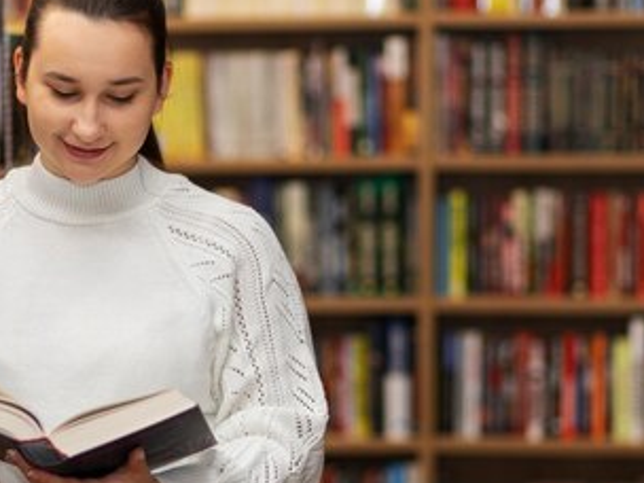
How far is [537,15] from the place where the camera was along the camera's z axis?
13.6 ft

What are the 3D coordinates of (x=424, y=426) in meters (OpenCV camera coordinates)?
(0.22, 0.39, 4.19)

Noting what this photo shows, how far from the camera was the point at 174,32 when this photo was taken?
4282 mm

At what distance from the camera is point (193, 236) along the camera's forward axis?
1976 mm

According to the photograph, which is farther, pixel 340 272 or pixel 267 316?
pixel 340 272

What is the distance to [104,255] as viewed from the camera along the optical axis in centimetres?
195

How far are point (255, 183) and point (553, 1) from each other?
732 millimetres

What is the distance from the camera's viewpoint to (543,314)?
171 inches

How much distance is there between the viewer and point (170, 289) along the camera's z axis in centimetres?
193

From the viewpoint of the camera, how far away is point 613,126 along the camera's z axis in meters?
4.22

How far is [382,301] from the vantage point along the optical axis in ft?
13.8

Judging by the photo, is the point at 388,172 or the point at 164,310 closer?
the point at 164,310

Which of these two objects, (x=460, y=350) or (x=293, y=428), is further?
(x=460, y=350)

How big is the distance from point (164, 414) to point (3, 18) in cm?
101

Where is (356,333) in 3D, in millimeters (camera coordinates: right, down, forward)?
(76, 201, 4321)

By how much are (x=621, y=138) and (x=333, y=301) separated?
27.5 inches

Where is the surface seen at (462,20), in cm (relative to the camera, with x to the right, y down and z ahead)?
(29, -46, 414)

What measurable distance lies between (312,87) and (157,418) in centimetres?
260

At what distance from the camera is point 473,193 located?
4.40 meters

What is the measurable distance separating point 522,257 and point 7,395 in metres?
2.49

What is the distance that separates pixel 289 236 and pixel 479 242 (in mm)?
405
